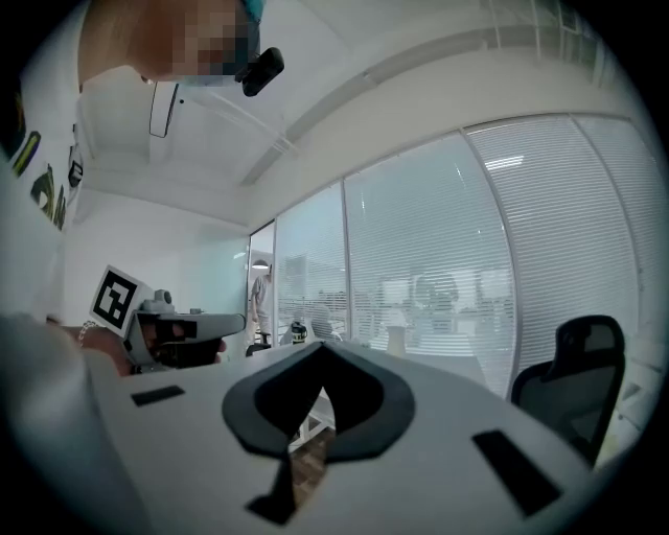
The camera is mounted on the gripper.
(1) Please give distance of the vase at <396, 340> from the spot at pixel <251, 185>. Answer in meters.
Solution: 3.618m.
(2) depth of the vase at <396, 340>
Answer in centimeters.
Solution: 97.9cm.
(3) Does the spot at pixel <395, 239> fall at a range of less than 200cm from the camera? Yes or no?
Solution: Yes.
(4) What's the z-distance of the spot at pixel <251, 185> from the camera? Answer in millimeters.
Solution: 2889mm.
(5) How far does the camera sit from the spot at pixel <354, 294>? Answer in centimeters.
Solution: 123.0cm.
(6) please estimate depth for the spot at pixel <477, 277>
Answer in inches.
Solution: 28.5in.
